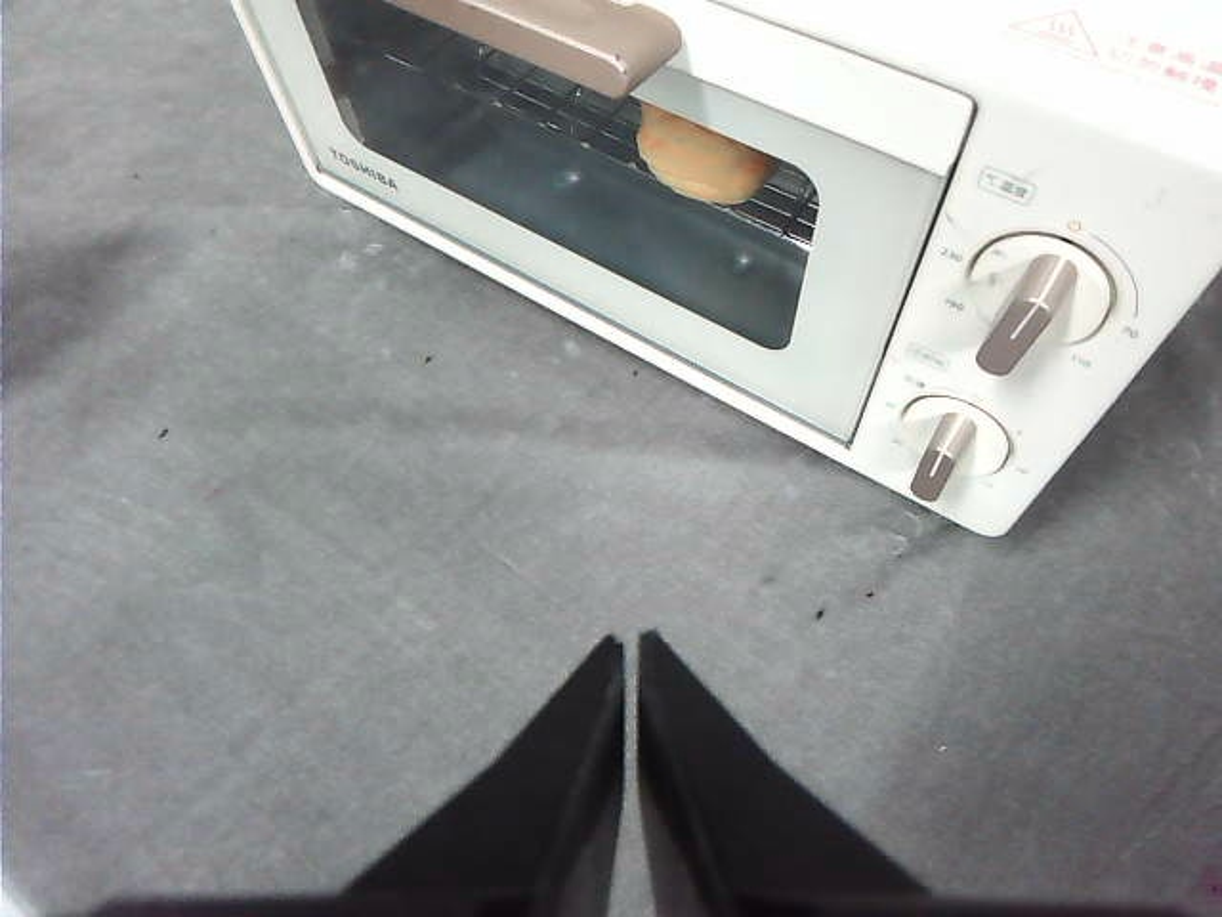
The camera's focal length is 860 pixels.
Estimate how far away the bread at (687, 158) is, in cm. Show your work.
Real size ≈ 5.0 cm
Edge pixels: (637, 136), (759, 190)
Size in pixels = √((759 - 637)² + (190 - 136)²) = 133 px
Distance from the camera = focal length · real size / size in pixels = 860 · 5.0 / 133 = 32.3 cm
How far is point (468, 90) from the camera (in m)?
0.434
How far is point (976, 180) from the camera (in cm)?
21.5
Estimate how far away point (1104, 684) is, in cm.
32.8
